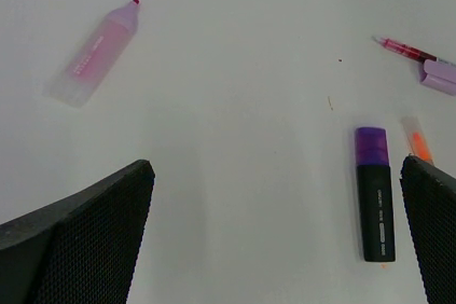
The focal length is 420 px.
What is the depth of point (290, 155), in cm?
33.5
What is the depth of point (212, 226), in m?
0.300
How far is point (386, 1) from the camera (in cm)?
42.4
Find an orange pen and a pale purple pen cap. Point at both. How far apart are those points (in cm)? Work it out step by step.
Orange pen: at (413, 128), depth: about 37.4 cm
Pale purple pen cap: at (370, 139), depth: about 34.3 cm
Offset in the image plane: about 4.6 cm
Depth offset = 37.4 - 34.3 = 3.1 cm
Total distance = sqrt(offset in the image plane^2 + depth offset^2) = sqrt(4.6^2 + 3.1^2) = 5.5 cm
